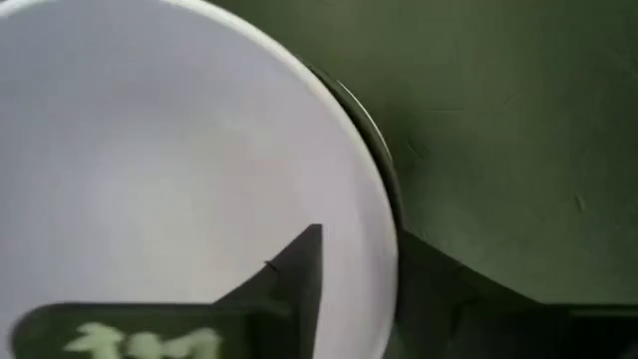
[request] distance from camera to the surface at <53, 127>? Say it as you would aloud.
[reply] Thirteen centimetres
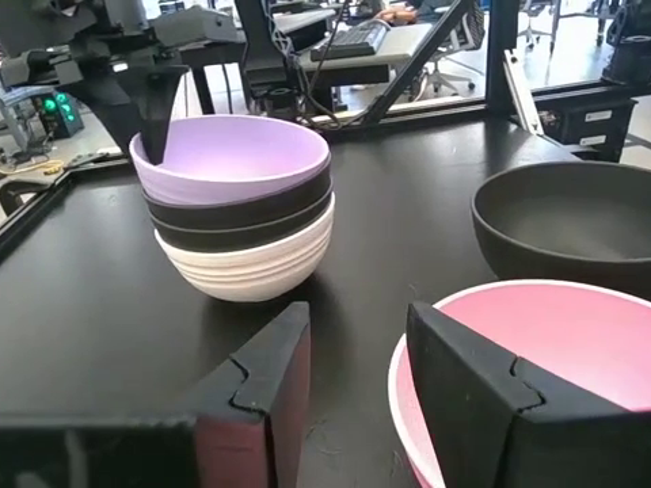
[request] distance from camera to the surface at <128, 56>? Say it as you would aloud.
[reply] Thirty-one centimetres
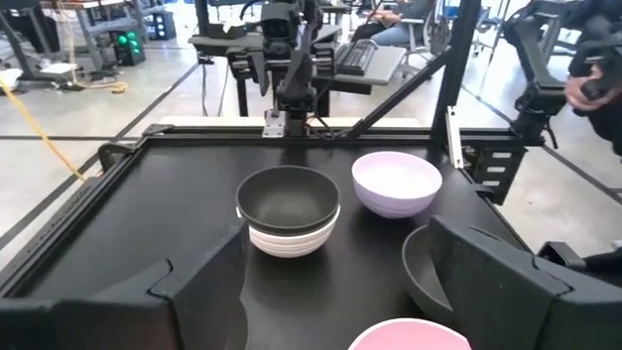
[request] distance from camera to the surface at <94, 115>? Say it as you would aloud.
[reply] Three hundred one centimetres
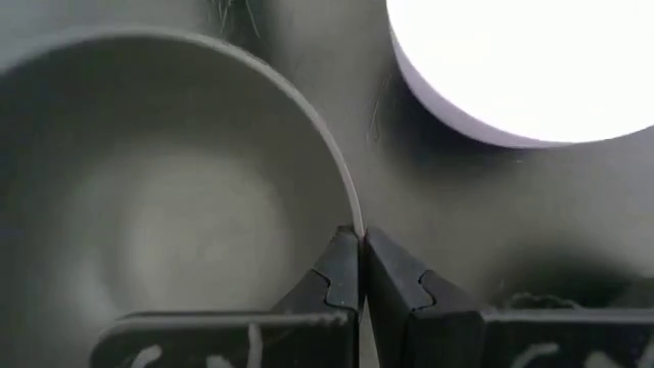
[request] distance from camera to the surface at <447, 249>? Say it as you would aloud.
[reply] Twenty centimetres
